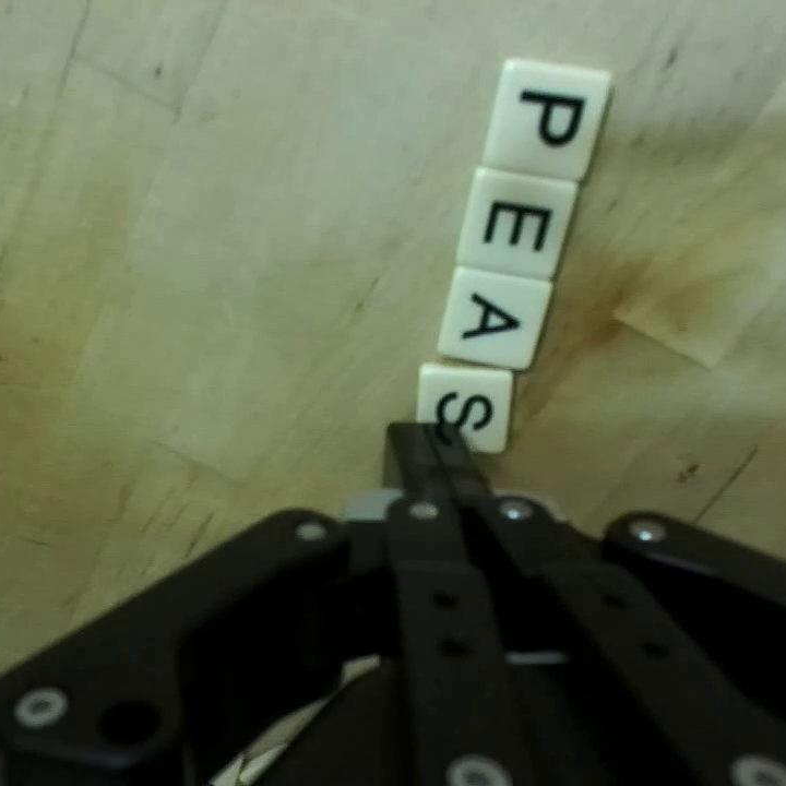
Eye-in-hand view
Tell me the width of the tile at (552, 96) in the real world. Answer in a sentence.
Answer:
The tile at (552, 96) is approximately 19 mm in width.
